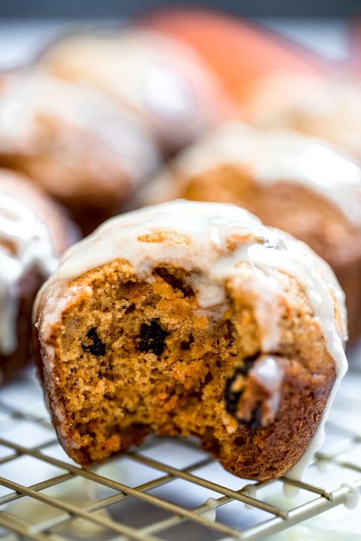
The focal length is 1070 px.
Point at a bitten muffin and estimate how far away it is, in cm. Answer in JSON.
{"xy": [192, 337], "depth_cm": 23.0}
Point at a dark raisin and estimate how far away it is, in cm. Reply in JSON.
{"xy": [229, 385], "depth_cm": 21.2}
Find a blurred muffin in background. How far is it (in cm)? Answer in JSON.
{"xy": [144, 80], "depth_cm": 42.3}
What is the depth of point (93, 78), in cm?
41.7
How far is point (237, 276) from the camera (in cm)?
21.6
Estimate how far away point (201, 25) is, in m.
0.542
